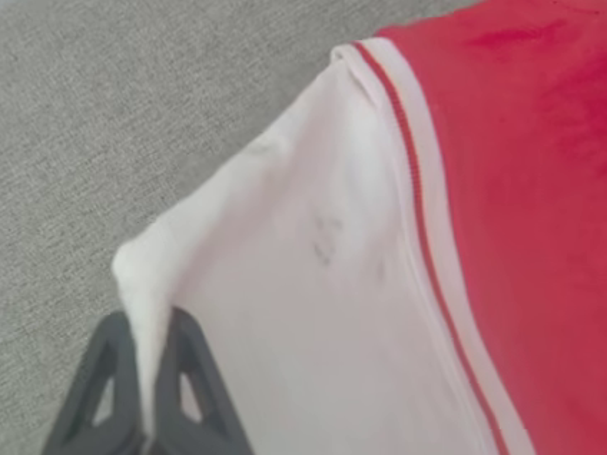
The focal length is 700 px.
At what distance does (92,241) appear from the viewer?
0.767 feet

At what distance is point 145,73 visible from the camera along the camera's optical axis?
0.26 metres

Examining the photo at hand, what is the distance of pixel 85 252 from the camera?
23.2cm

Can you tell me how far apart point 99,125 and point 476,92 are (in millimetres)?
129

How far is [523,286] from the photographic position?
196 mm

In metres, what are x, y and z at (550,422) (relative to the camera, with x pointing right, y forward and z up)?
(0.061, 0.185, -0.049)

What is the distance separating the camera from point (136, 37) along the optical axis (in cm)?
27.0

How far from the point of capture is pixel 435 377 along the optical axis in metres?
0.19

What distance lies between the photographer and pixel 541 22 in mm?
234

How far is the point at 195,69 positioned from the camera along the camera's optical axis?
259 millimetres

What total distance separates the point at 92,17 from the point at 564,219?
0.19 m

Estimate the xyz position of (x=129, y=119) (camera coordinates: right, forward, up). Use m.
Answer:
(-0.064, 0.253, 0.040)

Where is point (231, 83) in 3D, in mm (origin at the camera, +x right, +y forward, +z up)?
(-27, 255, 52)

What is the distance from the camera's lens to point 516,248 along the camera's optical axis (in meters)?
0.20

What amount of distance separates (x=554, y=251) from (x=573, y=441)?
49 mm
